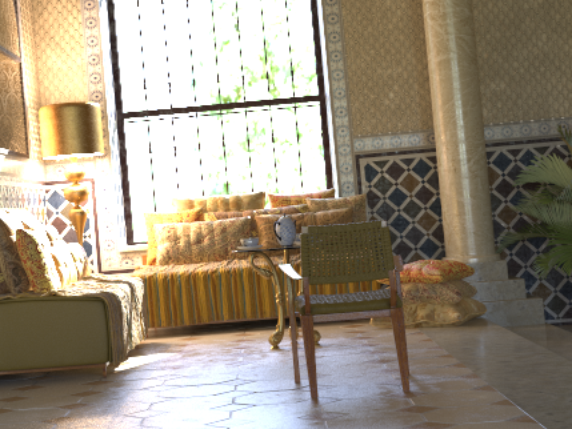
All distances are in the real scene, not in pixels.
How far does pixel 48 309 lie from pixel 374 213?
571cm

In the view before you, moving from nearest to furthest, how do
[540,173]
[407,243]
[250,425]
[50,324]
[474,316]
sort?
[250,425] → [50,324] → [474,316] → [540,173] → [407,243]

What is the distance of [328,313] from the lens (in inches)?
339

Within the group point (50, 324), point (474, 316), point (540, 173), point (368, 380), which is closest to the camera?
point (368, 380)

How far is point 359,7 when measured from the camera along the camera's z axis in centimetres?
1486

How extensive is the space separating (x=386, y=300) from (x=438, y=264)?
13.6 feet

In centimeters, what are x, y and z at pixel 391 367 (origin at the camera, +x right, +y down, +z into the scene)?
(84, 123, 968)

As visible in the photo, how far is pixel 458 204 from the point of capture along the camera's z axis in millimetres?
13991

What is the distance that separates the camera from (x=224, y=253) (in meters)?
14.0

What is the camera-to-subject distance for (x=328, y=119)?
15479mm

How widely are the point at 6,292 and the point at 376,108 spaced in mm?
5936

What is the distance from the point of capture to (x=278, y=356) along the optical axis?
35.8 feet

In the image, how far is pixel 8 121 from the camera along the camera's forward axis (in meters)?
13.4

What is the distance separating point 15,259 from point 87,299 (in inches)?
31.2

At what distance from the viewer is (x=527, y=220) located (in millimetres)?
14903

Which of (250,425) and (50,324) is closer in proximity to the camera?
(250,425)

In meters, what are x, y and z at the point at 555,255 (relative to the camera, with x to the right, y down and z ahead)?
(2.79, 0.42, 12.60)

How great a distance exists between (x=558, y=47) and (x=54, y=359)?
7894 mm

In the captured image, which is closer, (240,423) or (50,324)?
(240,423)

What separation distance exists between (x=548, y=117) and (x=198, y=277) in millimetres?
4867

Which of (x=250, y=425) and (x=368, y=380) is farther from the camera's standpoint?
(x=368, y=380)

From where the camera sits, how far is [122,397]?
357 inches

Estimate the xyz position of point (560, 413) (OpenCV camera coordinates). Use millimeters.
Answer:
(1615, 1175, 7201)
